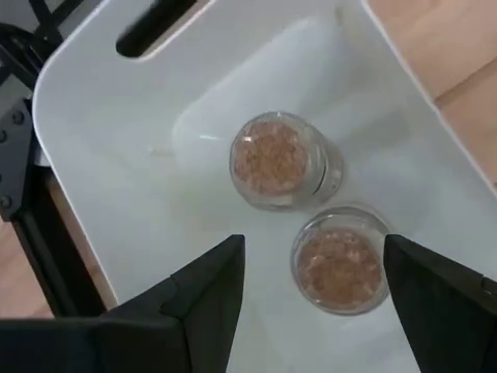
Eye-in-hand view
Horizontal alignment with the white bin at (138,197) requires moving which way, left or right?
Left.
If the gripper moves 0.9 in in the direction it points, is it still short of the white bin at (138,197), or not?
Yes.
